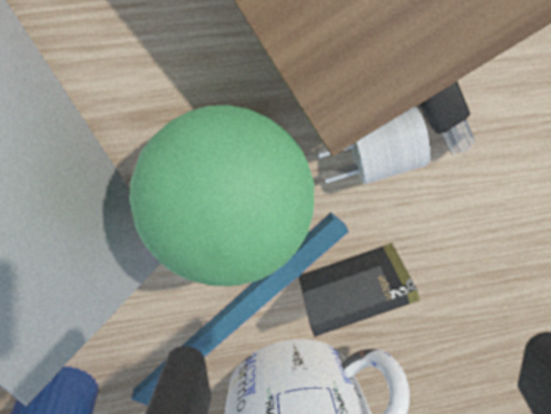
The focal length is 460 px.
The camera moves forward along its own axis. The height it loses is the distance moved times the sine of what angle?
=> Approximately 58°.
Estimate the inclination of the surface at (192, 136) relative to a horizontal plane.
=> Approximately 70°.
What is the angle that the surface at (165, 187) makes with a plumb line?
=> Approximately 41°.
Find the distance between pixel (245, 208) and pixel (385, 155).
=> Approximately 7.1 centimeters.
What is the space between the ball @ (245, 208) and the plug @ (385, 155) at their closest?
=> Approximately 1.0 centimeters.
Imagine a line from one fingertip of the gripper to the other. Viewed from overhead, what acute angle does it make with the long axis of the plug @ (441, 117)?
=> Approximately 60°.
